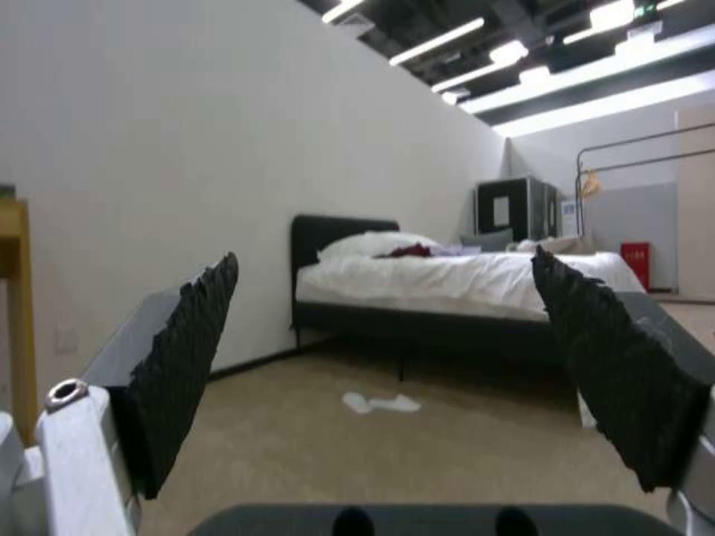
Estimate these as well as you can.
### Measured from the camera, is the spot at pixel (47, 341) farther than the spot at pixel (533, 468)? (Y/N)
Y.

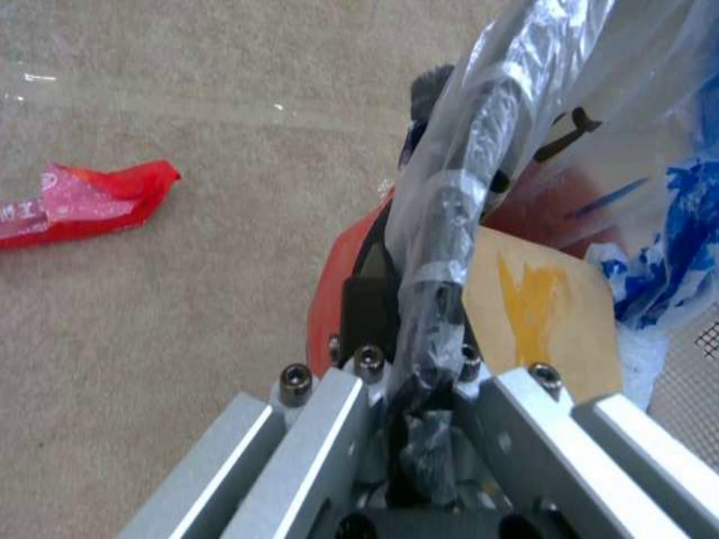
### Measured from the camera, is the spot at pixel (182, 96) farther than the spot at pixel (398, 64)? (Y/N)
N.

